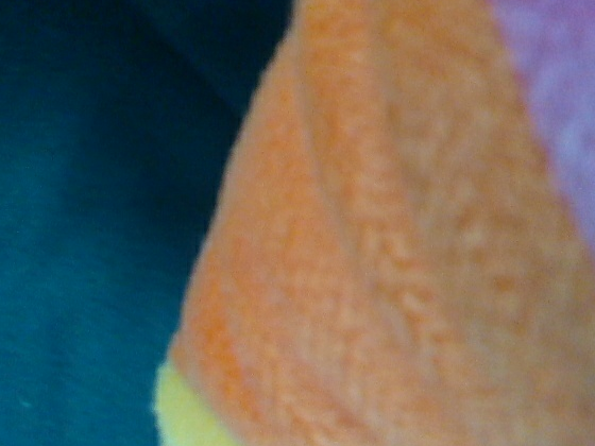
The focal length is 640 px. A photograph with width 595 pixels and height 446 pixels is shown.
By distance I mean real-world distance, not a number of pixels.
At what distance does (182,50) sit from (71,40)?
1.35 inches

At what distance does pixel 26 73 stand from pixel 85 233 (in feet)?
0.172

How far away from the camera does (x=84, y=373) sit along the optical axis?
7.90 inches

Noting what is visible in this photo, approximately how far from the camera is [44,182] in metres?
0.200

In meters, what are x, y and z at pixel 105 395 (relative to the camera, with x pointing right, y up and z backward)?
(-0.059, -0.053, -0.200)

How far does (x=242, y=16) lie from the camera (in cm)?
19.9

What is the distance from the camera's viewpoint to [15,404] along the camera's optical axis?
0.661ft

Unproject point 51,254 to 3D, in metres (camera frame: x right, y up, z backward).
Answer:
(-0.076, -0.010, -0.201)

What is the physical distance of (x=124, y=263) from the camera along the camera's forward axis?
0.200m

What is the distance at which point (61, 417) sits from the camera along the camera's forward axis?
0.201 metres

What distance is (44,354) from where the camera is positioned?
0.201 meters

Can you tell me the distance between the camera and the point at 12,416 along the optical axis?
20.2 centimetres

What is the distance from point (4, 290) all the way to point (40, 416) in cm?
4.1

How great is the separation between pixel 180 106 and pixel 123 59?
23mm

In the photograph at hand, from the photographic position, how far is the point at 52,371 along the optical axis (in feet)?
0.660

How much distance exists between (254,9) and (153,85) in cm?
3.9

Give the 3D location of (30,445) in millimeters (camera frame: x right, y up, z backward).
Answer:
(-82, -69, -202)
